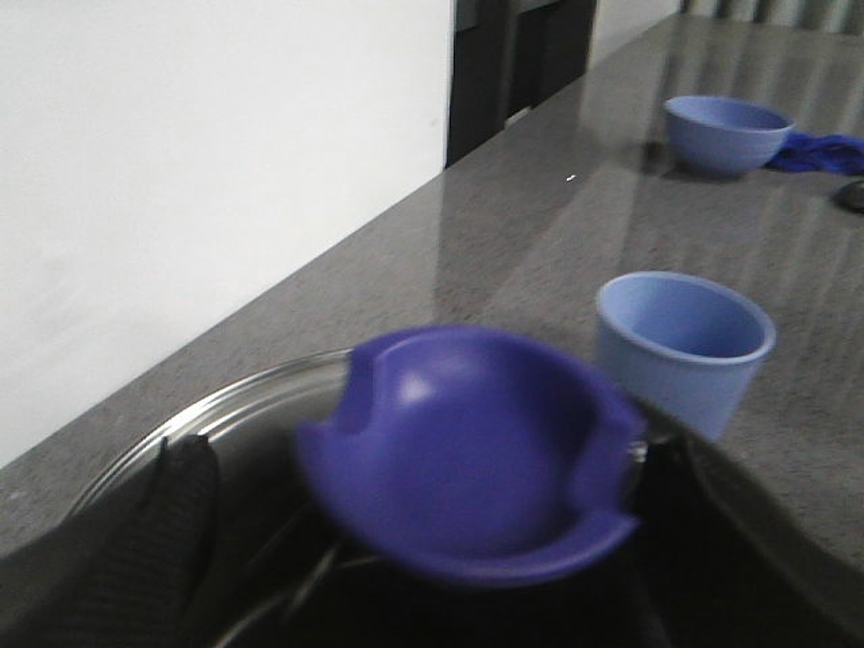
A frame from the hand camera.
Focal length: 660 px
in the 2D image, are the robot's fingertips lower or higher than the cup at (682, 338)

lower

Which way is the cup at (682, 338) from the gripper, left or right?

right

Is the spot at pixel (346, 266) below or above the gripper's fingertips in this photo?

above

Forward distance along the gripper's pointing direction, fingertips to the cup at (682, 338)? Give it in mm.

around 227 millimetres

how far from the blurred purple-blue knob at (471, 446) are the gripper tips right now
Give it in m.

around 0.01 metres

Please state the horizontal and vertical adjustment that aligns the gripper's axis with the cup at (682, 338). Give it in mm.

right by 137 millimetres / down by 73 millimetres

